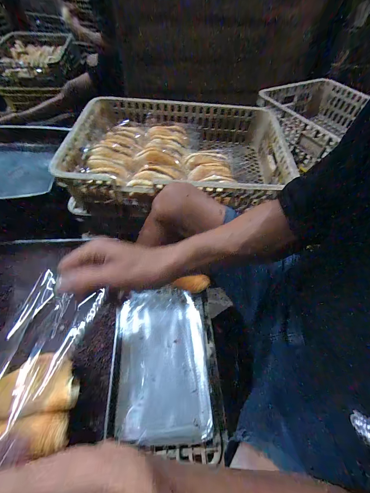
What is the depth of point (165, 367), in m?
0.411
